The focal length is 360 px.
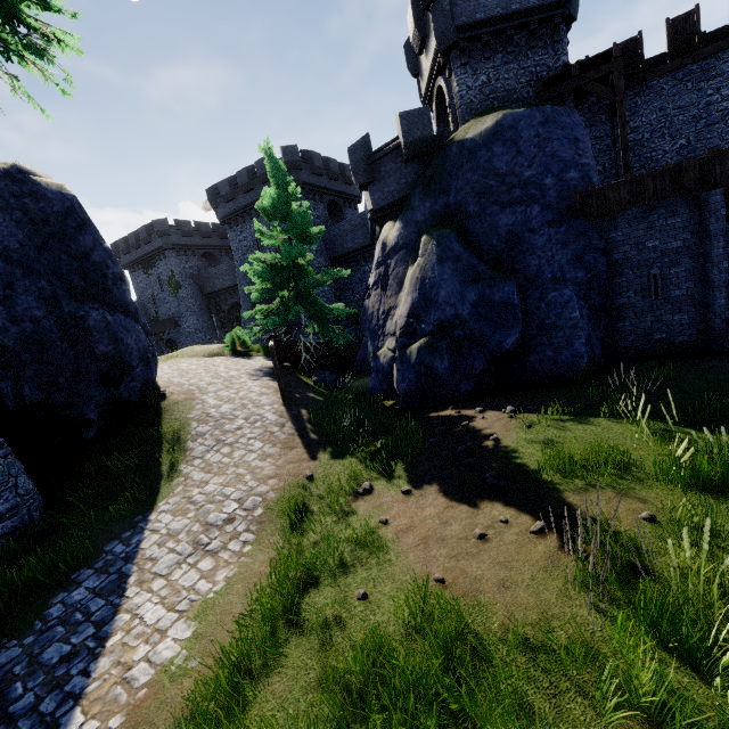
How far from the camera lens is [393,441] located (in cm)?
971

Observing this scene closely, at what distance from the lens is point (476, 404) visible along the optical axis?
11078 mm

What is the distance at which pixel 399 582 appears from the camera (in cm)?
508

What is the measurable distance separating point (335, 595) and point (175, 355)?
18.6 metres

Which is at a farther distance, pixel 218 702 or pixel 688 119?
pixel 688 119

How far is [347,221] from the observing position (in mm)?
30531

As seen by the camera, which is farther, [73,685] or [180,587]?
[180,587]

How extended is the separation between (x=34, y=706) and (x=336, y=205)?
123ft

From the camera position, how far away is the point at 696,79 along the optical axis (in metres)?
15.0

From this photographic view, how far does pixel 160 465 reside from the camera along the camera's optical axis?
395 inches

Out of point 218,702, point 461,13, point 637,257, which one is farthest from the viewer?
point 461,13

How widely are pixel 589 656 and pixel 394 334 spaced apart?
11871mm

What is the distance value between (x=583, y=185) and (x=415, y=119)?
7.63 m

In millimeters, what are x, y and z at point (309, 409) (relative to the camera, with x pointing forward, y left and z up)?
(12242, 1855, -1511)

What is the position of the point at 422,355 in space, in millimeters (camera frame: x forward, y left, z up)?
(12578, -1985, 295)

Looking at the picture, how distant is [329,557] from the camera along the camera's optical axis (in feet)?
19.3

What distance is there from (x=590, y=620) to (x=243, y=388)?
12232 mm

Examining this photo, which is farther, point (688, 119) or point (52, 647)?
point (688, 119)

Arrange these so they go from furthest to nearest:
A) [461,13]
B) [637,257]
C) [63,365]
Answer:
[461,13] > [637,257] > [63,365]

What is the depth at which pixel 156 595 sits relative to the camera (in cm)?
584

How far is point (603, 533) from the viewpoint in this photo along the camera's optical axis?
4.66m

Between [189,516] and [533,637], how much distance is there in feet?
21.9

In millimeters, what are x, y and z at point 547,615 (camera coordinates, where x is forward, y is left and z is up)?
(4145, -2079, -2856)
